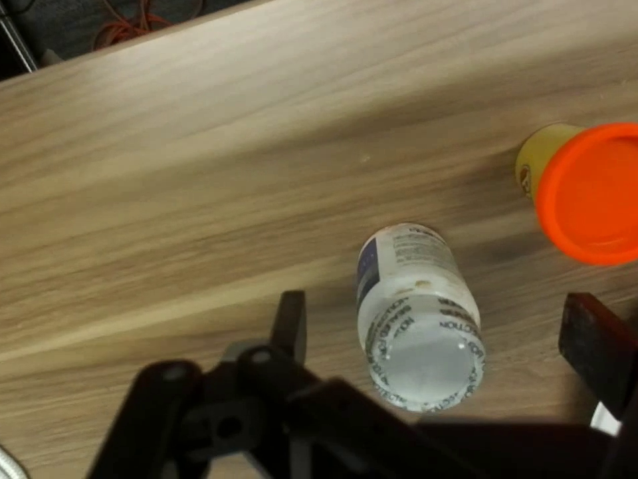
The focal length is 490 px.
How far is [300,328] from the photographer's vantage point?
13.5 centimetres

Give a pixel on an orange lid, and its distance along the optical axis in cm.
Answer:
[617,193], 16.6 cm

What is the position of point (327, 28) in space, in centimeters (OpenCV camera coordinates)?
(0.4, -8.7, 20.3)

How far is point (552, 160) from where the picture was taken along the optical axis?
16.5 centimetres

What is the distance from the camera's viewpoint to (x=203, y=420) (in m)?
0.109

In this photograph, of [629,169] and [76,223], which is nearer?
[629,169]

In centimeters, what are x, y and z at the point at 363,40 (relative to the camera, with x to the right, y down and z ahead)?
(1.9, -8.3, 20.4)

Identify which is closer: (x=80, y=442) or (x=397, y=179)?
(x=397, y=179)

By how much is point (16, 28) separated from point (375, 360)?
1.375 meters

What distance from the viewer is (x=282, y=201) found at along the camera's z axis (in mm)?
231

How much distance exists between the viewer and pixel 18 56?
119.3cm

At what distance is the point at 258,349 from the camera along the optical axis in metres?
0.117

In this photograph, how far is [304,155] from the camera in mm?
222

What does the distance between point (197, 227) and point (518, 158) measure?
15.2cm

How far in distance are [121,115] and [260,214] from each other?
0.075 meters

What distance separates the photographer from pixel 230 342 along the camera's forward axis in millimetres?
260

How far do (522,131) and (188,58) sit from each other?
0.487 feet
